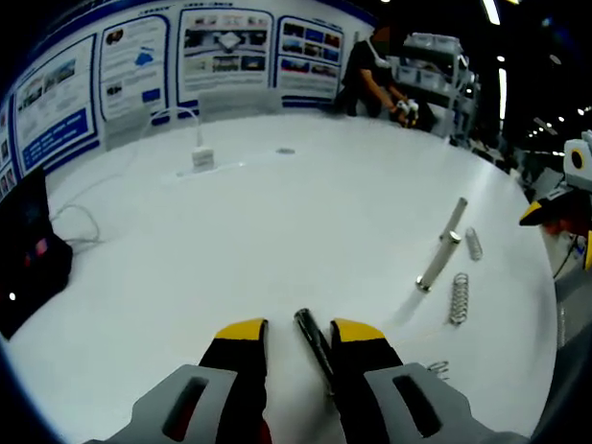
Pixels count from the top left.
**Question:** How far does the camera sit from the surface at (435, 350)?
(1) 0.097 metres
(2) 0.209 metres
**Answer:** 1

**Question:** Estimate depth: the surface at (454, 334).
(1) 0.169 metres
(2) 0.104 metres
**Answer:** 2

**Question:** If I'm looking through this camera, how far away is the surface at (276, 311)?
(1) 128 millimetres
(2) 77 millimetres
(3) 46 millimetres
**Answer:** 1

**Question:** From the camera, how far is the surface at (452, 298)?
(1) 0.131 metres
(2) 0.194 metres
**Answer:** 1

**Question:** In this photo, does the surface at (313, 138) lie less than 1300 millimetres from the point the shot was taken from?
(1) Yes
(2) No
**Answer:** 1

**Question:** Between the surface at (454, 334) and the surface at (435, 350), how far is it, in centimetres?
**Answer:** 2.6 centimetres

